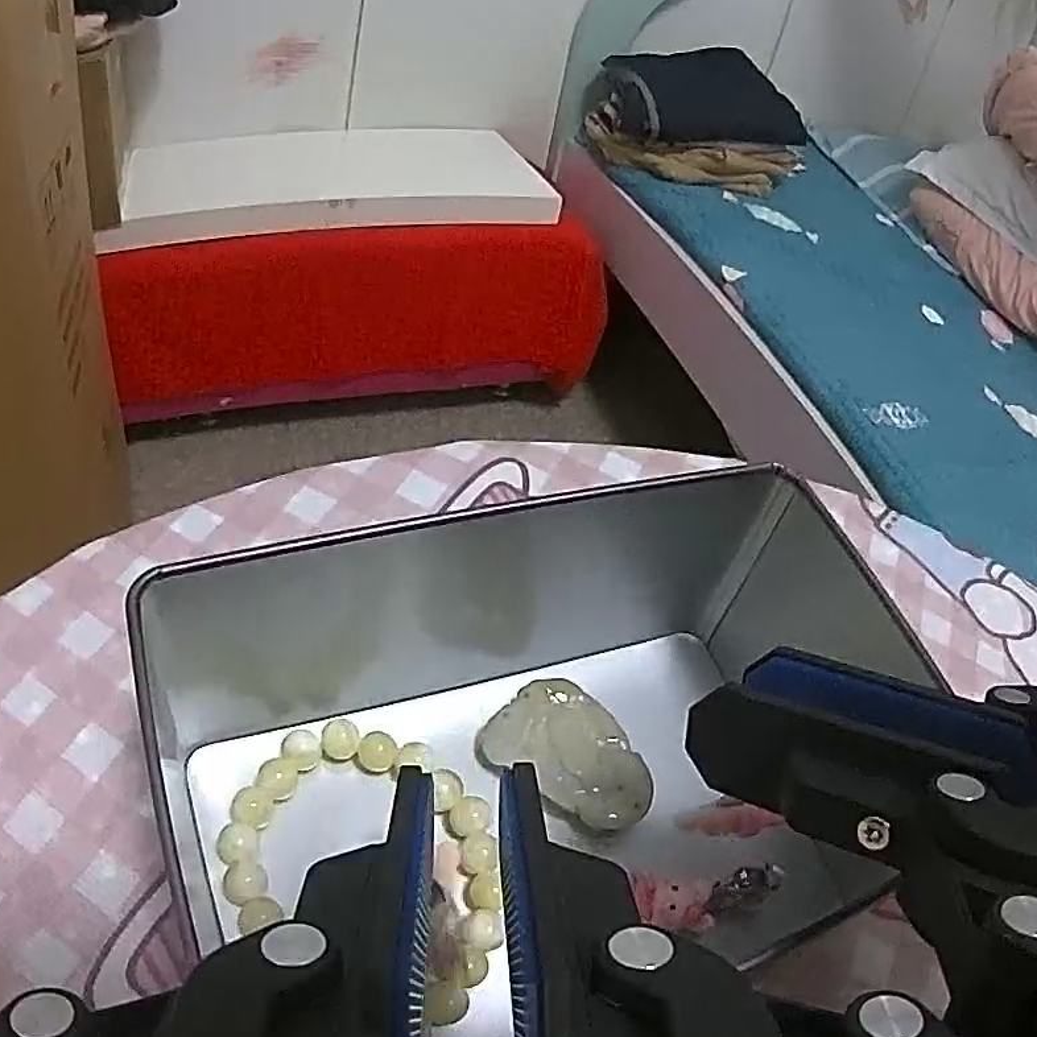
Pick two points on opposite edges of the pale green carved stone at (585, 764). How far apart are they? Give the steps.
True span ≈ 4.3 cm
Opposite edges: (503, 706), (648, 810)
Span in pixels = √((648 - 503)² + (810 - 706)²) = 178 px
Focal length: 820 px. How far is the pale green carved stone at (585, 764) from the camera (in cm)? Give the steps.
Depth = focal length × true span / span in pixels = 820 × 4.3 / 178 = 19.8 cm
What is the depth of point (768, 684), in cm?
13.9
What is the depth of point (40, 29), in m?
0.521
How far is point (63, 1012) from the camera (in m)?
0.066
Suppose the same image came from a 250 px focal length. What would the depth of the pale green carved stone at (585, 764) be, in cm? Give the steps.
Depth = focal length × true span / span in pixels = 250 × 4.3 / 178 = 6.0 cm
